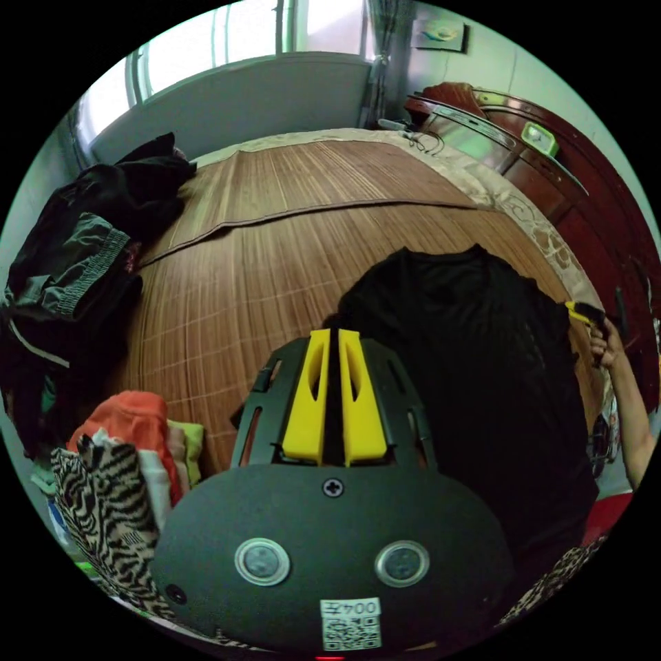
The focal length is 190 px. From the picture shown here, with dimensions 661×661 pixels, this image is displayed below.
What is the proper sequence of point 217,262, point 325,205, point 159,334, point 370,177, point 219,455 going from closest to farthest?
point 219,455
point 159,334
point 217,262
point 325,205
point 370,177

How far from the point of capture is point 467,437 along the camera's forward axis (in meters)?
0.205

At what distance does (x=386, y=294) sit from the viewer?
28.2cm

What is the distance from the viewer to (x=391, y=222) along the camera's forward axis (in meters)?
0.366

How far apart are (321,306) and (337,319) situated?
34 mm

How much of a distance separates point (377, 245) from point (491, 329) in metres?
0.257

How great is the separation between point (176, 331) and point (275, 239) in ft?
0.788

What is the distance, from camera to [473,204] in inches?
18.08

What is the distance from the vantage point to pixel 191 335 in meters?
0.255

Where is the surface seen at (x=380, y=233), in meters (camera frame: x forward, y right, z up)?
(0.348, 0.097, 0.205)

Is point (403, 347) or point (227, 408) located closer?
point (227, 408)

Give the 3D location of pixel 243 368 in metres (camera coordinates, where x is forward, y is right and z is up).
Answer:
(0.241, -0.118, -0.042)

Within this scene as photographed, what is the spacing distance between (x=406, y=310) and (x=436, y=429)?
0.174 metres

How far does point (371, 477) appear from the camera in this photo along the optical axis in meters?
0.048

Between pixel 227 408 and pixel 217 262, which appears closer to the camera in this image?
pixel 227 408

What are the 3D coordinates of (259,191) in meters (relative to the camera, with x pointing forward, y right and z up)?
(0.404, -0.188, 0.377)

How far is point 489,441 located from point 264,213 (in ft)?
1.932

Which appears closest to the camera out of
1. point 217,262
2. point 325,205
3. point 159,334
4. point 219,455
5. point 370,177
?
point 219,455

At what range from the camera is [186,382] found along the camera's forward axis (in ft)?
0.750

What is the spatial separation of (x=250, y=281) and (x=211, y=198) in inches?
14.86

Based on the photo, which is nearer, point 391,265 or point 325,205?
point 391,265

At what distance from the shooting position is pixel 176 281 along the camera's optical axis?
293mm

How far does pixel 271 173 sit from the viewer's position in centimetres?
45.7
